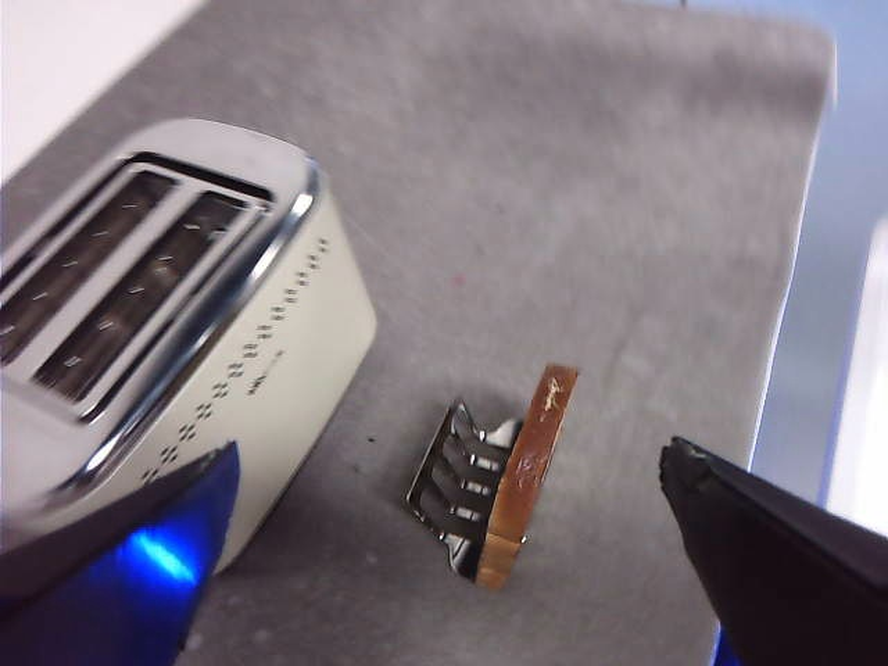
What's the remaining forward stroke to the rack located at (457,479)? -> About 9.8 in.
